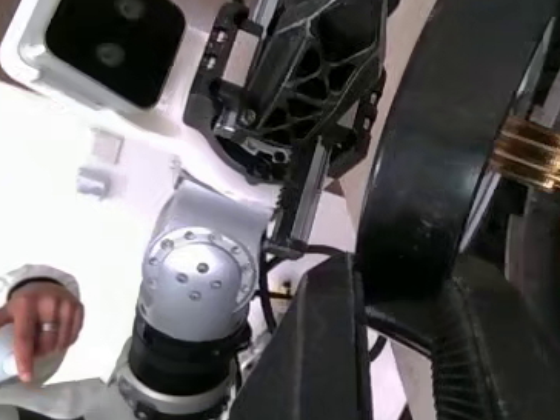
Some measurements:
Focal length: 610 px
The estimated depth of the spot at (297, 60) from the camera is 14 centimeters.
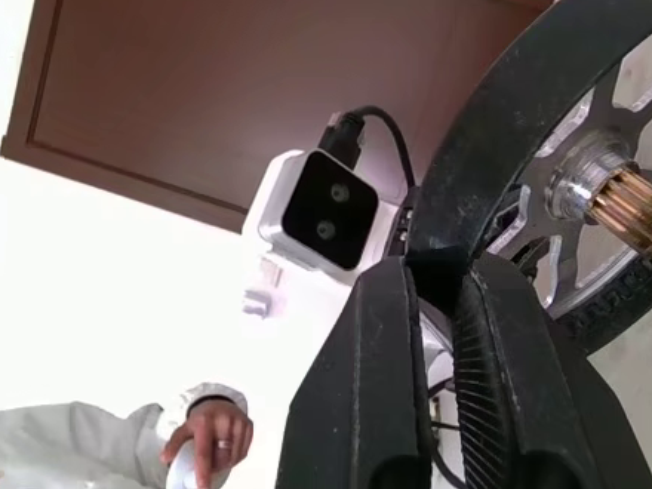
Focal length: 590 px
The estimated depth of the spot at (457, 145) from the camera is 9 centimeters.
